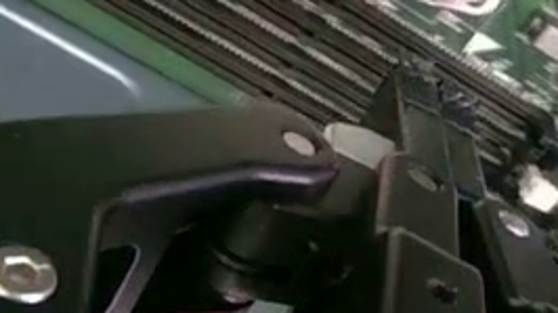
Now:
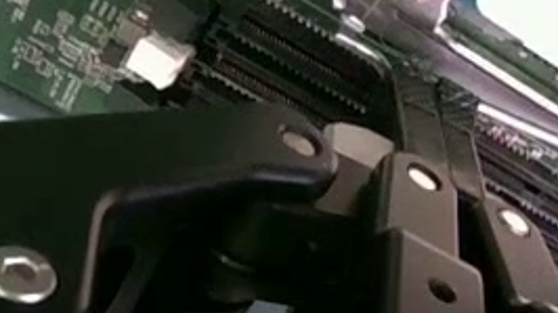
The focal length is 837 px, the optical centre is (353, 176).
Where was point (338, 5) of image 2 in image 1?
out of view
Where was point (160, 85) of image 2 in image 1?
out of view
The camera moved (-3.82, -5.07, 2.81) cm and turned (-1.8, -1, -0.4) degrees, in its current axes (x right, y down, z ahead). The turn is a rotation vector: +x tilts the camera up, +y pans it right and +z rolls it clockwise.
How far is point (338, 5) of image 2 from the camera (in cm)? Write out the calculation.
Match in image 1: out of view, so can't triangulate
Depth ≈ 14.8 cm
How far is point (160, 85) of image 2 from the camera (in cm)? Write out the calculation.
Match in image 1: out of view, so can't triangulate
Depth ≈ 14.6 cm
